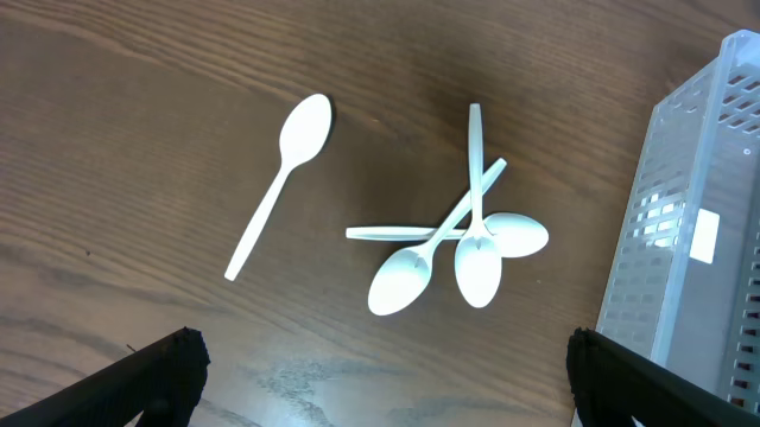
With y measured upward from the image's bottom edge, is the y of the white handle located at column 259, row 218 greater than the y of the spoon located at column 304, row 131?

no

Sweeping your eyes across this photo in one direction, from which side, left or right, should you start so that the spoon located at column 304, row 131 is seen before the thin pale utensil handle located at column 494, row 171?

left

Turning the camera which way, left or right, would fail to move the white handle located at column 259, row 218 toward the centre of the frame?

right

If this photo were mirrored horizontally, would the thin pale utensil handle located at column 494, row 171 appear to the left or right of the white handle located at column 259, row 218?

left

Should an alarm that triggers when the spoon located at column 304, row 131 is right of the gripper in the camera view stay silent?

yes

